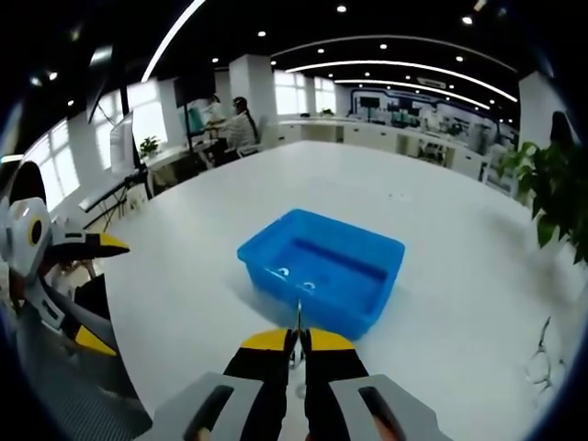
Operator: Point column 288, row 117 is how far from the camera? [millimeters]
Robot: 4929
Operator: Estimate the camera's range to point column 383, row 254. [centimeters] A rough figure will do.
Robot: 23
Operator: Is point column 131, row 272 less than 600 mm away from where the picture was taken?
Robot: Yes
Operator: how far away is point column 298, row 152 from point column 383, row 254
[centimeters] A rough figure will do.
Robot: 74
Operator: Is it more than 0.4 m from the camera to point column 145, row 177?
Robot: Yes
